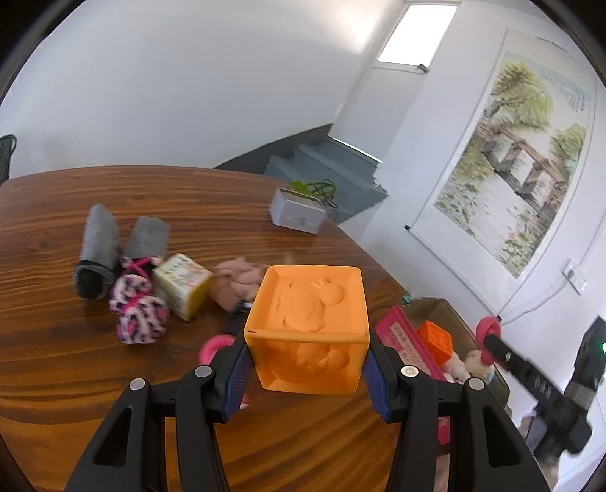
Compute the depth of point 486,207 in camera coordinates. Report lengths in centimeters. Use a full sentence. Seen from the camera, point 486,207 lies at a depth of 91.8 cm.
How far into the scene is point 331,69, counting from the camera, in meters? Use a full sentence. In camera coordinates, point 331,69 has a depth of 1.418 m.
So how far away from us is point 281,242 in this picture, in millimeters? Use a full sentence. Looking through the camera, point 281,242 is about 432 mm away.
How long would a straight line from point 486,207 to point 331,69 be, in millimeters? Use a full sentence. The direct distance between point 486,207 and point 331,69 works out to 1601 mm.
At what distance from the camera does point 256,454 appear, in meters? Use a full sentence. Point 256,454 is at a depth of 0.146 m.
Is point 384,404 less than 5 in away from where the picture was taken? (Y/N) Y
